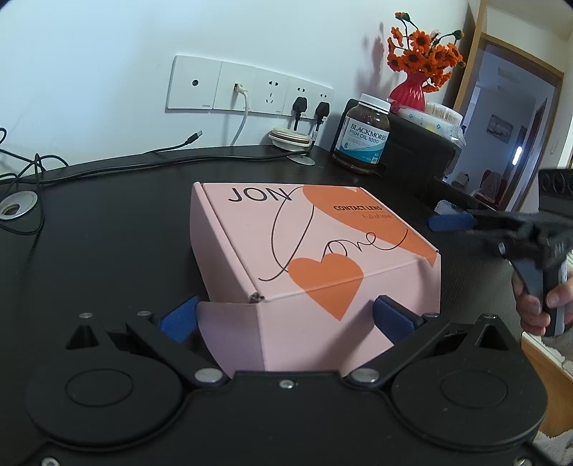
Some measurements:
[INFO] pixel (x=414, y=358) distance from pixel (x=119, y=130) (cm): 43
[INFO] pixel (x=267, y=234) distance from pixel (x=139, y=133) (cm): 33
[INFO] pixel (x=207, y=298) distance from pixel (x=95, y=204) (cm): 17
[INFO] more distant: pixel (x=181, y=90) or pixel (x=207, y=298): pixel (x=181, y=90)
